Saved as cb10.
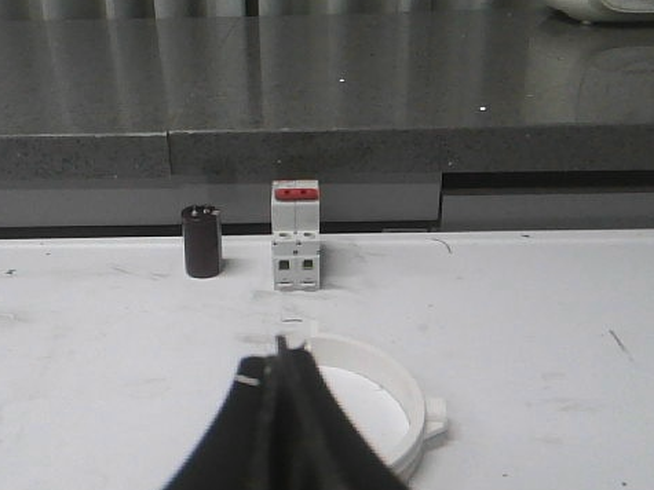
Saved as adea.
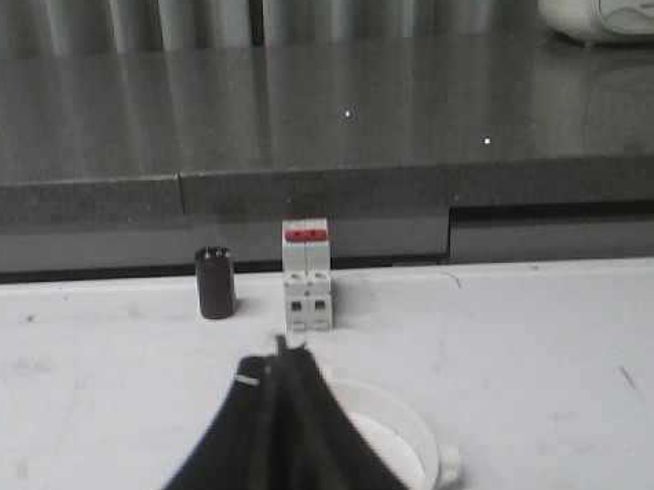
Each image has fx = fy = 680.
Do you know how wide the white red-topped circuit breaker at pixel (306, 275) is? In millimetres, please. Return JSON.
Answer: {"result_mm": 34}
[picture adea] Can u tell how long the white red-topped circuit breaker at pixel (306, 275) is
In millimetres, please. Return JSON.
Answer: {"result_mm": 84}
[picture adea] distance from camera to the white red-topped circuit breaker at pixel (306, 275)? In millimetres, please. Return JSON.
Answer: {"result_mm": 505}
